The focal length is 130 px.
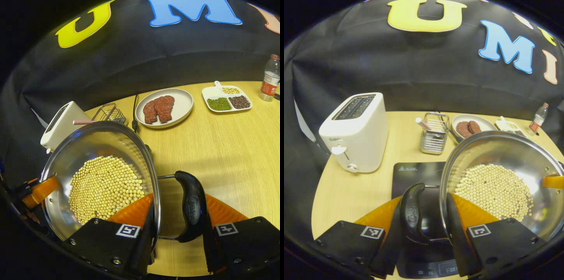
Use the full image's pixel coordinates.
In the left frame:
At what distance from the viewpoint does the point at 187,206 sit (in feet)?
0.299

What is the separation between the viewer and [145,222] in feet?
0.258

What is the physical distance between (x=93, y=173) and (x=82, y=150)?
0.059 meters

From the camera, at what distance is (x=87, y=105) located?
64.6 cm

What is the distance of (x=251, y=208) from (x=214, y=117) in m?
0.302

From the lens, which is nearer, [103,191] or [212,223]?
[212,223]

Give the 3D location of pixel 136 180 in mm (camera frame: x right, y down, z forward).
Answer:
(-8, 73, 193)

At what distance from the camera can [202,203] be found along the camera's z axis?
87mm

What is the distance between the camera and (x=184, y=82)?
0.464m

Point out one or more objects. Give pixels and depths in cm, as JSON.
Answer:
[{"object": "table", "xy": [256, 155], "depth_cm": 19.4}, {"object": "pot", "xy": [99, 175], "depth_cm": 22.9}]

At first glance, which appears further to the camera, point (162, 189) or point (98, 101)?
point (98, 101)

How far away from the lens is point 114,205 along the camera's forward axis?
17.8 centimetres

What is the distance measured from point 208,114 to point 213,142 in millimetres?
122

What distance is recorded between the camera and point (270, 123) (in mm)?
208

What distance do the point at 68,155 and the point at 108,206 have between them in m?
0.150

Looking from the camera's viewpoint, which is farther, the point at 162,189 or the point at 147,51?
the point at 147,51

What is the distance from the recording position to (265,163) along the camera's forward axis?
16.9 centimetres

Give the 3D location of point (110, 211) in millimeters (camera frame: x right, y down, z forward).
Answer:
(-58, 131, 172)
